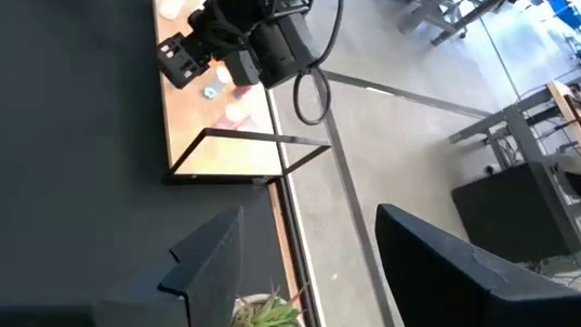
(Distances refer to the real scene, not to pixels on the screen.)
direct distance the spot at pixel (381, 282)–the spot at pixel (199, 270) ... 1.98 meters.
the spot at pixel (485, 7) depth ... 3.20 meters.
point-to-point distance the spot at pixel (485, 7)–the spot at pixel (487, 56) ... 1.19 meters.
